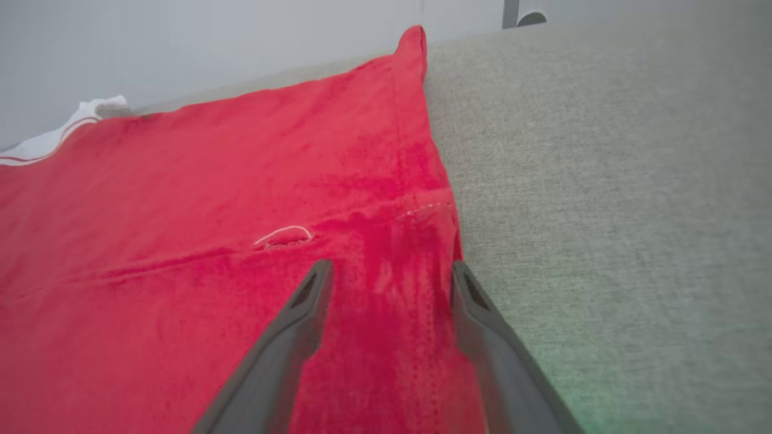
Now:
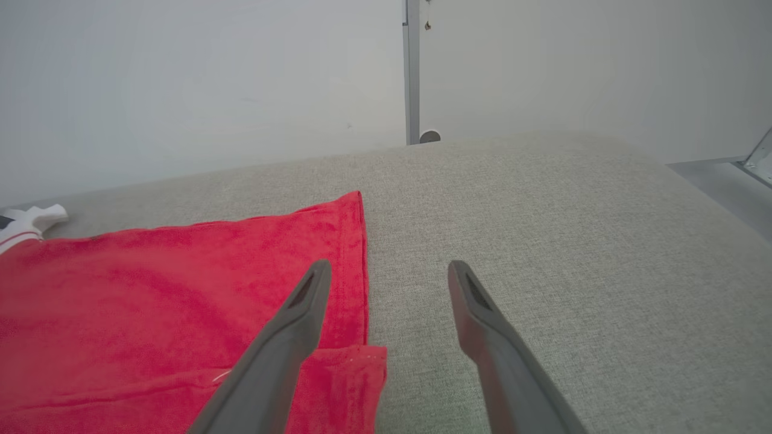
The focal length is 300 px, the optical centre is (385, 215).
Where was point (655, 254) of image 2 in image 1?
out of view
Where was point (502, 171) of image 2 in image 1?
[699, 68]
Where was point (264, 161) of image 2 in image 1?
[316, 63]
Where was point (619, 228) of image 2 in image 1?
out of view
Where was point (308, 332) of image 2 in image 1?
on the gripper
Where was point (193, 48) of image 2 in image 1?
out of view
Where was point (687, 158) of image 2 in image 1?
out of view
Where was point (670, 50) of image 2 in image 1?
out of view
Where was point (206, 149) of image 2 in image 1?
[248, 49]
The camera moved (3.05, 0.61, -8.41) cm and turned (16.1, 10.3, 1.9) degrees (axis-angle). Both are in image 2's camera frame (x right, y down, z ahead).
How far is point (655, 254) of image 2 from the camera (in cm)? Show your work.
Same point in image 1: out of view, so can't triangulate
Estimated depth ≈ 20.4 cm
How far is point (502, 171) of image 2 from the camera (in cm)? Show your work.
Same point in image 1: (699, 68)
Lens distortion: too large to triangulate
Estimated depth ≈ 29.5 cm
